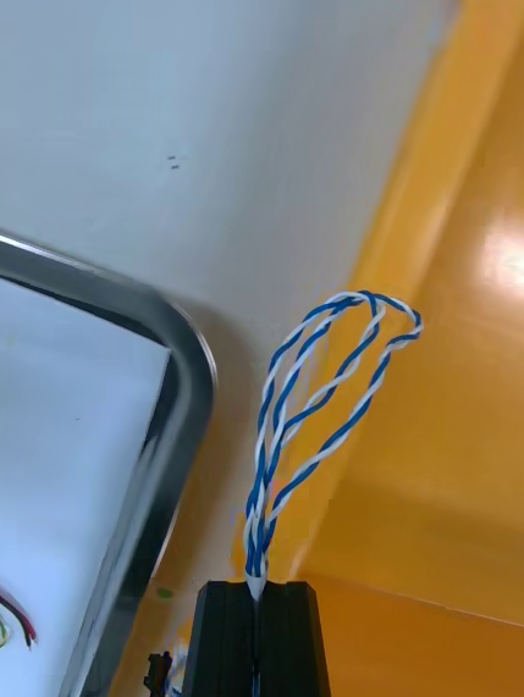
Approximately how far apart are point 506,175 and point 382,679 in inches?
7.86

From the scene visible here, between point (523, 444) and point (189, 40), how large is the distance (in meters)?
0.21

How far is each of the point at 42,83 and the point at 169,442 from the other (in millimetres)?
138

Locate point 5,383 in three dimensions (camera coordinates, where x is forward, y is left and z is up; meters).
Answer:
(0.194, 0.104, -0.014)

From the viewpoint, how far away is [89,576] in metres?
0.22

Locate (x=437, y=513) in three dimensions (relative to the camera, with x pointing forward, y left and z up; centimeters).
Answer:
(21.8, -8.0, -7.5)

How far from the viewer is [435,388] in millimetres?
204

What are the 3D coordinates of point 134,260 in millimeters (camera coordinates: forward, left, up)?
(190, 50, 34)

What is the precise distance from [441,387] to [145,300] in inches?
4.98

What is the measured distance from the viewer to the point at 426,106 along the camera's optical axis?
18.0 cm

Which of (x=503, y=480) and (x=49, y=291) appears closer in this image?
(x=49, y=291)

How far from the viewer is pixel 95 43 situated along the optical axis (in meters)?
0.17

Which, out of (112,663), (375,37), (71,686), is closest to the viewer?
(375,37)

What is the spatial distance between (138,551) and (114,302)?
0.10 m

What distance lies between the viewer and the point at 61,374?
0.19m

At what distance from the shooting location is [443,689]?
0.18 metres

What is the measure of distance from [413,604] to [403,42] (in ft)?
0.78

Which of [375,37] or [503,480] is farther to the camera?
[503,480]

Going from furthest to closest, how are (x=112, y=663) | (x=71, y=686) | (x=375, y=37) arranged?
(x=71, y=686)
(x=112, y=663)
(x=375, y=37)

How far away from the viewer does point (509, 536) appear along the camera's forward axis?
0.22 metres

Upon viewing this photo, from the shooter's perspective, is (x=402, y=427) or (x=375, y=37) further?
(x=402, y=427)

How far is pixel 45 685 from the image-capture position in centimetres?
23.1

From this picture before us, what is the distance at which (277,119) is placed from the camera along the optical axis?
0.18 metres
